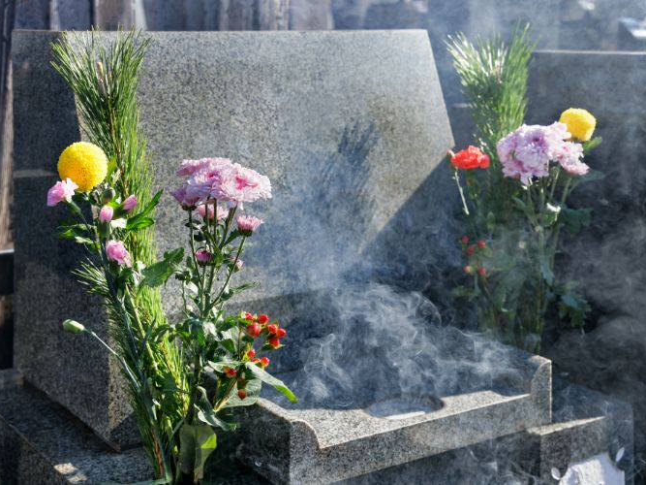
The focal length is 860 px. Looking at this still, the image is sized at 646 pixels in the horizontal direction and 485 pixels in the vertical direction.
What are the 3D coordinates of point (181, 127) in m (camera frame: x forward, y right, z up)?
(3.50, -0.57, 0.47)

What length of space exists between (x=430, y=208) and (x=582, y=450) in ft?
4.47

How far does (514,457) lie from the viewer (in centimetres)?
335

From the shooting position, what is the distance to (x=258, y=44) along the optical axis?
3.83 m

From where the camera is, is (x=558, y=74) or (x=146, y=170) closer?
(x=146, y=170)

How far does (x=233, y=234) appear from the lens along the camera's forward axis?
262cm

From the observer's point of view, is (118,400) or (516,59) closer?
(118,400)

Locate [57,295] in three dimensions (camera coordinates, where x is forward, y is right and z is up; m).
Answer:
(3.51, -1.08, -0.21)

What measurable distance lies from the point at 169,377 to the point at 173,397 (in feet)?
0.39

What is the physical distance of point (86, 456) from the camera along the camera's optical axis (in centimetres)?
314

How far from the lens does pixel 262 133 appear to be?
3749mm

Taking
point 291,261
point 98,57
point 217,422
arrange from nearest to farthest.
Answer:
1. point 217,422
2. point 98,57
3. point 291,261

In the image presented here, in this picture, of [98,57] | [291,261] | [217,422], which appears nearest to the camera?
[217,422]

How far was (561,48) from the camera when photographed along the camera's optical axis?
9.31m

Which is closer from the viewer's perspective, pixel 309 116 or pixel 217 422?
pixel 217 422

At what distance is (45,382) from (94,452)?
25.6 inches

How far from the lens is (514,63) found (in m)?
3.94

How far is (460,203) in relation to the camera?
4.36 m

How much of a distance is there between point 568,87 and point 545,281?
100 centimetres

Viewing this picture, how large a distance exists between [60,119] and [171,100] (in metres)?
0.44

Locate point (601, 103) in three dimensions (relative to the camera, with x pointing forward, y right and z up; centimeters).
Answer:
(414, 134, 67)

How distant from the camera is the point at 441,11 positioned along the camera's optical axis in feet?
28.4

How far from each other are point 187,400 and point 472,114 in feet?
6.57
